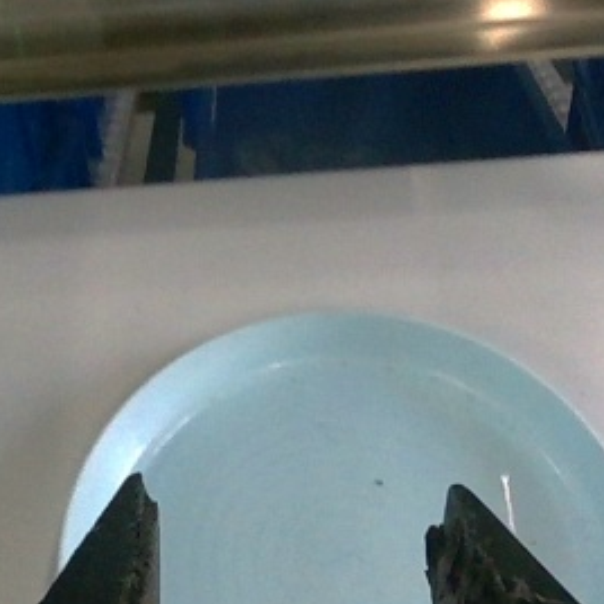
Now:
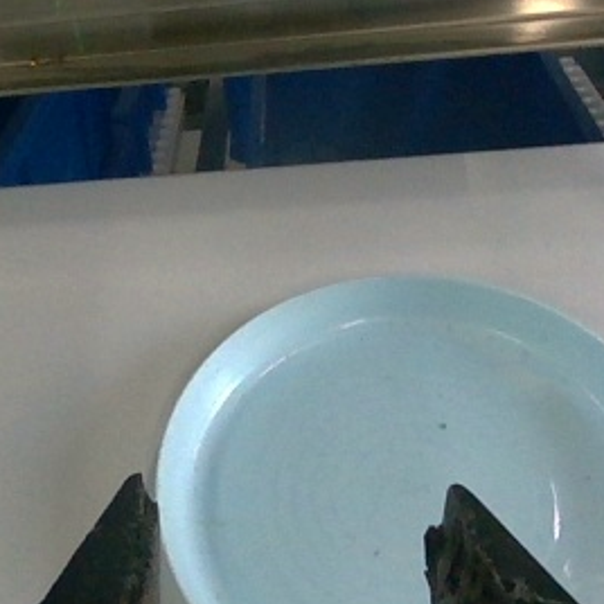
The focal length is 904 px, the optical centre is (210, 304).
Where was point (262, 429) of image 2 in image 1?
[183, 483]
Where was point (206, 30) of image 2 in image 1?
[124, 39]
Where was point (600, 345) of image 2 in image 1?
[550, 391]
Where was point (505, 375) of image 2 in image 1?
[449, 421]
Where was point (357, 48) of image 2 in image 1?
[290, 59]
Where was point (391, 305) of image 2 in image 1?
[327, 341]
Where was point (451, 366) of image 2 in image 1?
[391, 410]
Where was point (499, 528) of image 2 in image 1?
on the gripper
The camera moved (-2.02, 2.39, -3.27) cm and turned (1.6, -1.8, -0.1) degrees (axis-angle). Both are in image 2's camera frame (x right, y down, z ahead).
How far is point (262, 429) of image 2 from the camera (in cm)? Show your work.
In image 1: (183, 483)
Lens distortion: small
Corrected for the turn = (183, 483) rotated by (-1.6, 1.8, 0.1) degrees = (211, 509)
Disparity in y = 509 - 429 = 80 px
Pixels from centre = 509 - 304 = 205 px
Depth = (focal length * move down - pixels from centre * move ahead) / disparity = (904 * 2.39 - 205 * (-3.27)) / 80 = (2160.56 - (-670.35)) / 80 = 2830.91 / 80 = 35.4 cm
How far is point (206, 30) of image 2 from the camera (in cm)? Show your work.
In image 1: (124, 39)
Lens distortion: small
Corrected for the turn = (124, 39) rotated by (-1.6, 1.8, 0.1) degrees = (154, 67)
Disparity in x = 154 - 206 = -52 px
Pixels from centre = 154 - 210 = -56 px
Depth = (focal length * move right - pixels from centre * move ahead) / disparity = (904 * (-2.02) - (-56) * (-3.27)) / (-52) = (-1826.08 - 183.12) / (-52) = -2009.2 / (-52) = 38.6 cm
